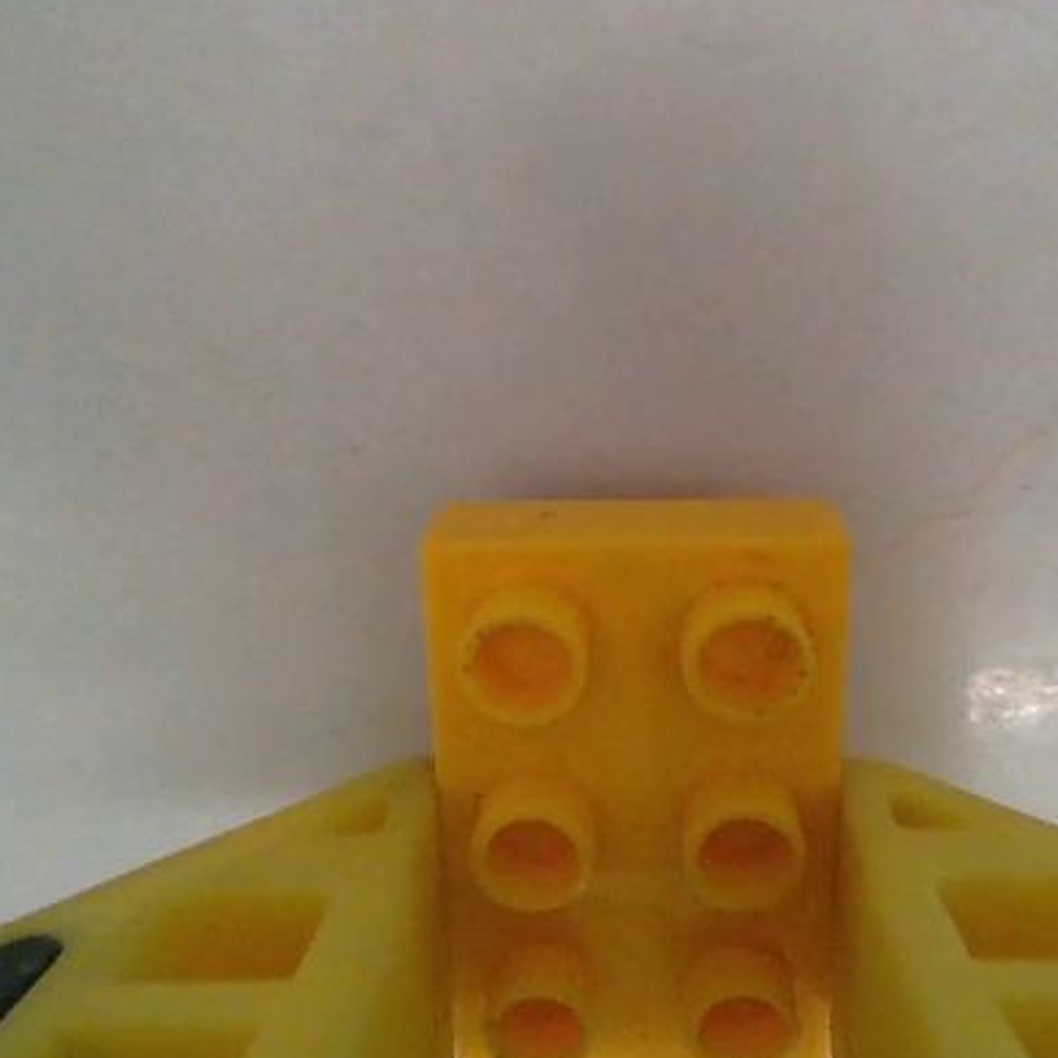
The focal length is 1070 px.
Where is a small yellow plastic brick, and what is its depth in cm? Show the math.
Location: (637, 656)
Edge pixels: (439, 788), (836, 788)
Apparent size = 836 - 439 = 397 px
Physical size ≈ 3.1 cm
Distance = focal length * physical size / apparent size = 1070 * 3.1 / 397 = 8.4 cm
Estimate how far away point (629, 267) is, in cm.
9.3
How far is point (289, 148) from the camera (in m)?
0.092
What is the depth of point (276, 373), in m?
0.097
